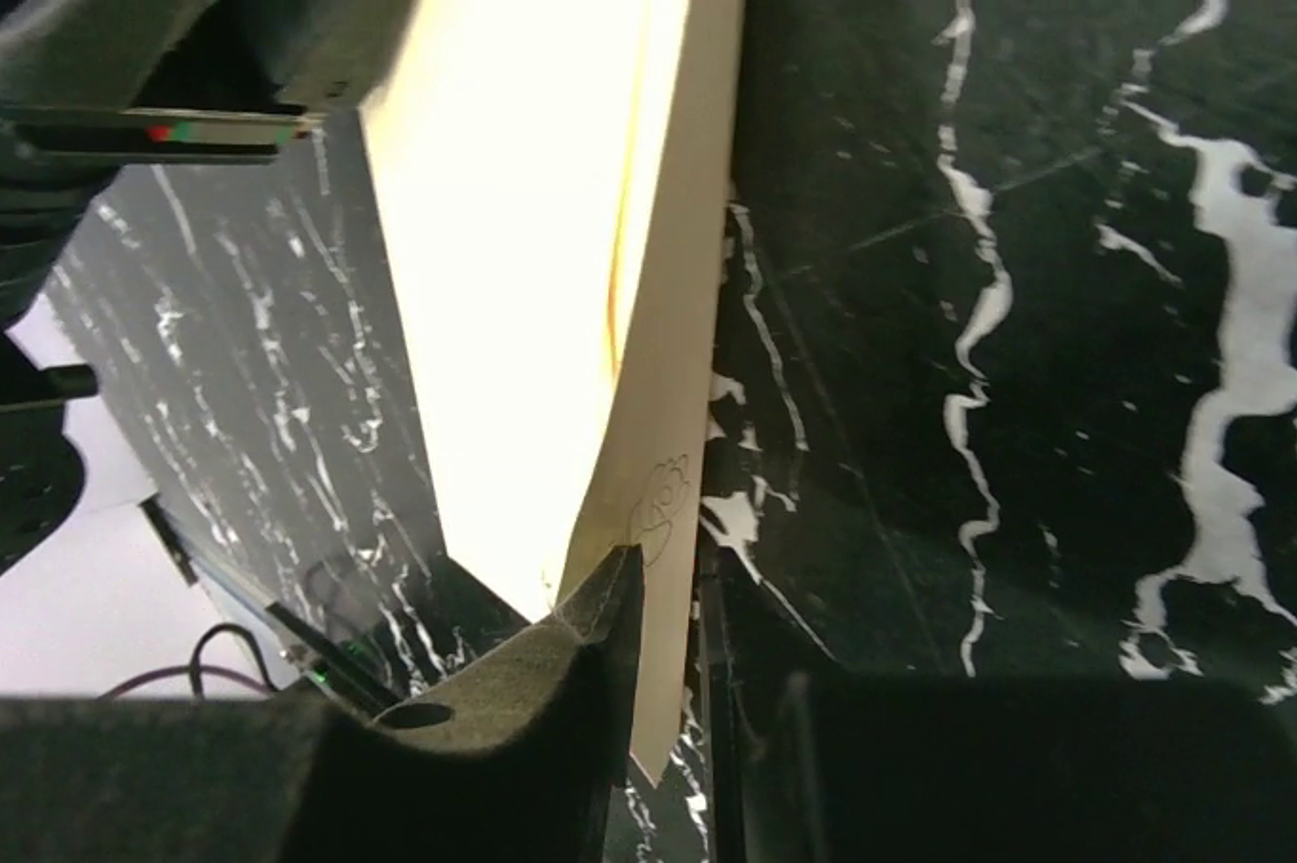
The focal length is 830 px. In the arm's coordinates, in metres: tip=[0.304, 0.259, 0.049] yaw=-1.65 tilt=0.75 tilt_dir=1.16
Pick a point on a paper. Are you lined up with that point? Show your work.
Paper: at (548, 118)
Where the gripper would land if lowered vertically: (775, 476)
Gap right in the image ≈ -0.053 m
Gap up in the image ≈ 0.062 m
Image right, in the arm's axes = (cos(yaw), sin(yaw)) = (cos(-1.65), sin(-1.65)) = (-0.079, -0.997)
Image up, in the arm's axes = (-sin(yaw), cos(yaw)) = (0.997, -0.079)
Move = gap right × image right + gap up × image up = -0.053 × (-0.079, -0.997) + 0.062 × (0.997, -0.079) = (0.066, 0.048) m
Goal = tip + move = (0.304, 0.259) + (0.066, 0.048) = (0.370, 0.307) m
Length of the move = √(0.066² + 0.048²) = 0.082 m
Lined up (within 0.02 m)? 0.082 ≥ 0.02, so no
